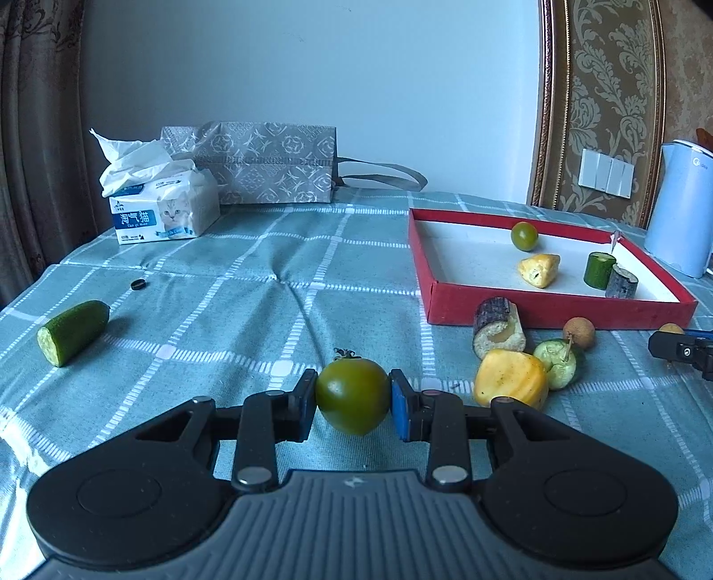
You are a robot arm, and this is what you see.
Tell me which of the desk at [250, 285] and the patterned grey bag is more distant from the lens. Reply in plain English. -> Given the desk and the patterned grey bag, the farther one from the lens is the patterned grey bag.
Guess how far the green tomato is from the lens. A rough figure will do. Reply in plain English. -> The camera is separated from the green tomato by 5 inches.
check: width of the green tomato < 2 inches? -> Yes
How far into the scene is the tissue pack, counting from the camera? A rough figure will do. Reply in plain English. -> The tissue pack is at a depth of 14 inches.
